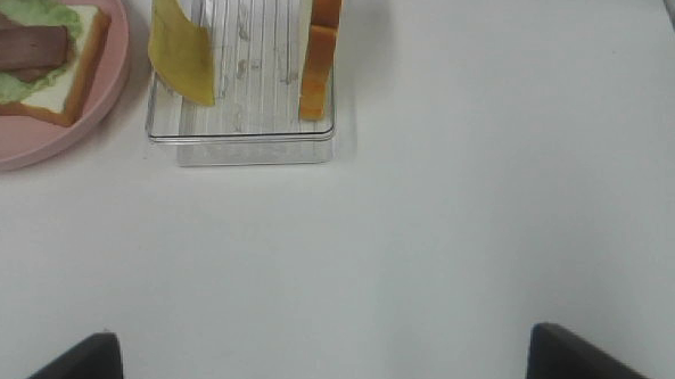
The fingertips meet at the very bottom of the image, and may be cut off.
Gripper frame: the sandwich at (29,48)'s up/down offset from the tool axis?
up 3.8 centimeters

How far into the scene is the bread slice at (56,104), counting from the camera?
approximately 44.0 centimeters

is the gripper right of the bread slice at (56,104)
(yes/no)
yes

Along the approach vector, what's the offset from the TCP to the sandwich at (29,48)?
approximately 37.3 centimeters

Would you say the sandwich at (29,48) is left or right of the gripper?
left

